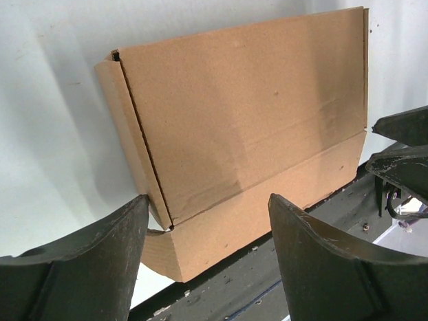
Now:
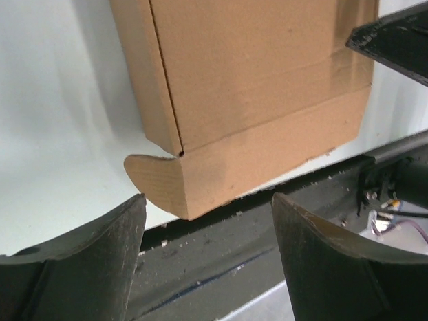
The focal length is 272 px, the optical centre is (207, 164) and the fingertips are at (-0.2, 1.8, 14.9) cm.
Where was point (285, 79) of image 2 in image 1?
[274, 140]
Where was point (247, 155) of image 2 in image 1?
[239, 215]
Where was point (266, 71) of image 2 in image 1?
[253, 139]
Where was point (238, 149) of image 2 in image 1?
[229, 213]
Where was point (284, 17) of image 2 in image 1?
[269, 83]
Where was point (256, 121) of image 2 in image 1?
[246, 184]
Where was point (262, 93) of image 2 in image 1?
[251, 157]
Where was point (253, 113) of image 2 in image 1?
[243, 177]
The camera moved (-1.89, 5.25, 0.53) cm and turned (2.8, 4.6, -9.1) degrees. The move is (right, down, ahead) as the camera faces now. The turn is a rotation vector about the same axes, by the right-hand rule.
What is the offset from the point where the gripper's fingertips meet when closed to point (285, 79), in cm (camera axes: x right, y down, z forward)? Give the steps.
In image 1: (274, 140)
Lens distortion: small
Without the rotation = (274, 140) rotated by (-2.8, -4.6, 9.1) degrees = (253, 163)
Shift in y = 163 - 79 = 84 px
Pixels from centre = 163 - 164 = -1 px
Depth = (focal length · move down - pixels from centre · move ahead) / shift = (272 · 5.25 - (-1) · 0.53) / 84 = (1428 - (-0.53)) / 84 = 1428.53 / 84 = 17.0 cm
Right of the camera = (x - centre x) · depth / focal length = (285 - 207) · 17.0 / 272 = 4.9 cm
Down from the camera = (y - centre y) · depth / focal length = (79 - 164) · 17.0 / 272 = -5.3 cm
Offset = (right, down, depth) - fingertips = (4.9, -5.3, 17.0) - (-0.2, 1.8, 14.9) = (5.1, -7.1, 2.1) cm
If I closed now, would that point be between the fingertips? no
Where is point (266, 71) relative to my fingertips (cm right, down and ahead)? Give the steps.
In image 1: (253, 139)
Lens distortion: small
Without the rotation = (253, 139) rotated by (-2.8, -4.6, 9.1) degrees = (233, 158)
Shift in y = 158 - 71 = 87 px
Pixels from centre = 158 - 164 = -6 px
Depth = (focal length · move down - pixels from centre · move ahead) / shift = (272 · 5.25 - (-6) · 0.53) / 87 = (1428 - (-3.18)) / 87 = 1431.18 / 87 = 16.5 cm
Right of the camera = (x - centre x) · depth / focal length = (266 - 207) · 16.5 / 272 = 3.6 cm
Down from the camera = (y - centre y) · depth / focal length = (71 - 164) · 16.5 / 272 = -5.6 cm
Offset = (right, down, depth) - fingertips = (3.6, -5.6, 16.5) - (-0.2, 1.8, 14.9) = (3.8, -7.4, 1.6) cm
If I closed now, would that point be between the fingertips? no
